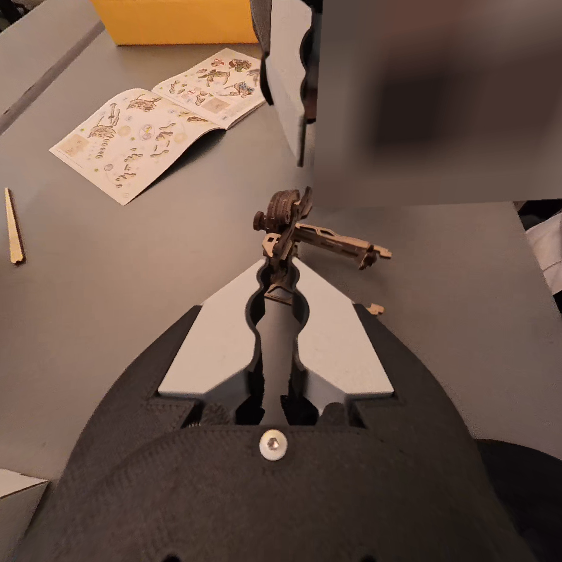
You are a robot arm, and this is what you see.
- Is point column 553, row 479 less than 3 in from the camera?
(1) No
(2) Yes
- (1)
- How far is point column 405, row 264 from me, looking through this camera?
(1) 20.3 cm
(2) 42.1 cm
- (1)
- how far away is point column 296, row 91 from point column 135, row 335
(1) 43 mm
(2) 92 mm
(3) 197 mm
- (3)
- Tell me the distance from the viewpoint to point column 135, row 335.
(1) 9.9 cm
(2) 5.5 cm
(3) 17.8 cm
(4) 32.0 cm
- (3)
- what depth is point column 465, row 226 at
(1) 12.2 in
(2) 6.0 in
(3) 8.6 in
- (3)
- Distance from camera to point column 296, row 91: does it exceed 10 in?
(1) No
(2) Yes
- (1)
